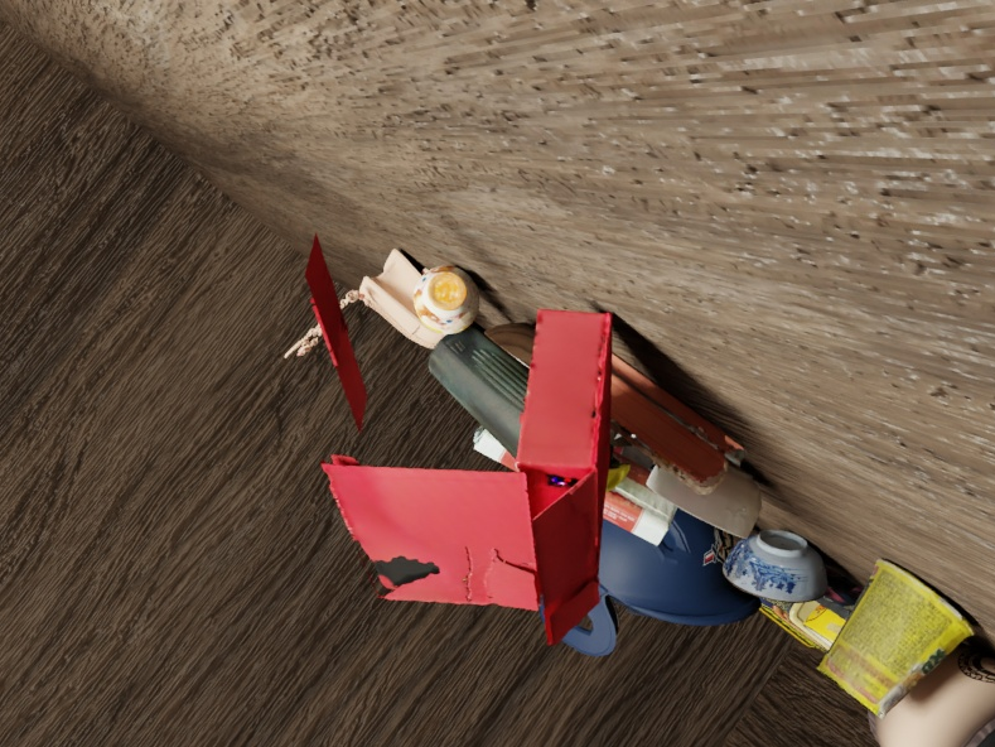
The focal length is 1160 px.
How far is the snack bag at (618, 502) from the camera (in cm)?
123.3
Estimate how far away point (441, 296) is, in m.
1.075
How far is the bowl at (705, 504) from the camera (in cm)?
103.8
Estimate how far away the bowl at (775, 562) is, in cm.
121.3
